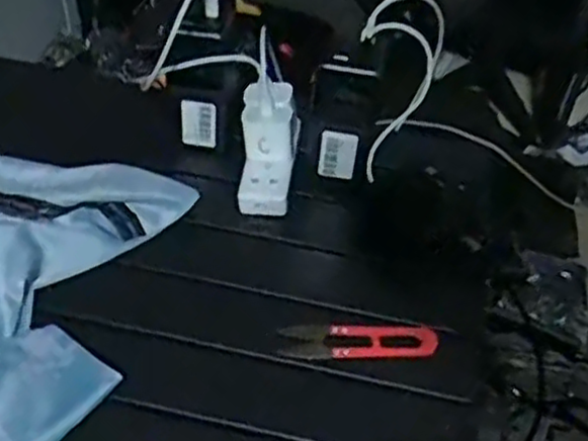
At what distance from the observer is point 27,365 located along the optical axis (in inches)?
19.99

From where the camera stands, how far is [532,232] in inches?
46.14

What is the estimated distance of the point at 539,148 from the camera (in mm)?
1285

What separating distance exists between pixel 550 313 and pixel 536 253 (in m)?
0.143

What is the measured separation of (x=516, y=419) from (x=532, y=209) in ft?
1.437

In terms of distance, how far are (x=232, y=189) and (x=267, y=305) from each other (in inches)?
4.75

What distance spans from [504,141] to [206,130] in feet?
2.464

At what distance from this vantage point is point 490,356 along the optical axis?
35.33 inches

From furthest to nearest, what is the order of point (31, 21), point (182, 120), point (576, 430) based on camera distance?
1. point (31, 21)
2. point (576, 430)
3. point (182, 120)

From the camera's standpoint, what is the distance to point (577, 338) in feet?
3.317

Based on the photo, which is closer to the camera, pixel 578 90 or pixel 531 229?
pixel 531 229

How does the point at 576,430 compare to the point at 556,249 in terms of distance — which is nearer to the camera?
the point at 576,430

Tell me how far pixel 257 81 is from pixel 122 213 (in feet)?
0.527

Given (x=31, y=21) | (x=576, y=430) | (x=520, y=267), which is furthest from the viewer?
(x=31, y=21)

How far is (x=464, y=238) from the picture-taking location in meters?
1.124

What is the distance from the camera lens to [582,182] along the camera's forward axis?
126.8 cm

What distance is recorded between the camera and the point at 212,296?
22.67 inches

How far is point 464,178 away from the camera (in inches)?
46.67

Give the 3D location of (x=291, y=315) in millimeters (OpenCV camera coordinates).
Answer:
(-2, 73, 569)

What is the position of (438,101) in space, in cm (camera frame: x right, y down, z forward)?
(25.7, -21.2, 131.5)

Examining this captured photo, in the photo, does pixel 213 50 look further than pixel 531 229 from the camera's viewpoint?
No

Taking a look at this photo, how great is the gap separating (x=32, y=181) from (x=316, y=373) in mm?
296

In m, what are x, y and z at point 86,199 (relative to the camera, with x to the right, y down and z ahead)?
(-0.173, -0.017, 0.617)
